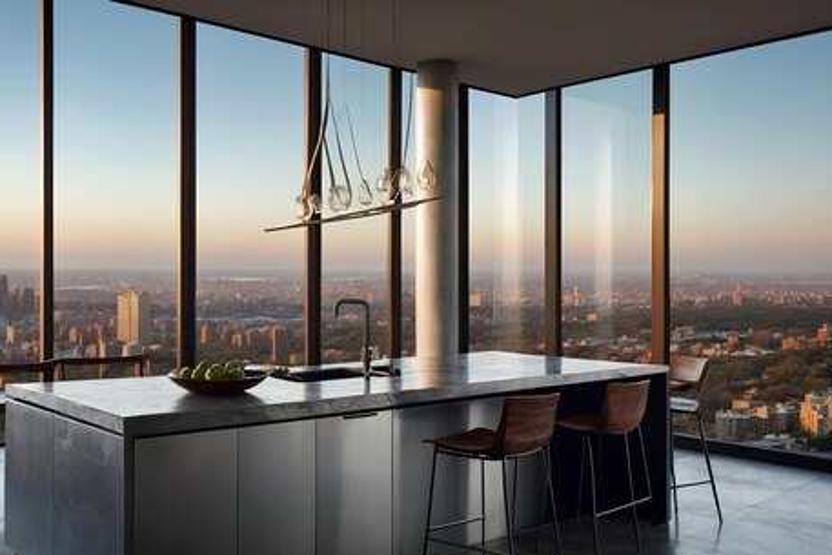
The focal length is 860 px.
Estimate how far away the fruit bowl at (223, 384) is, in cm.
342.6
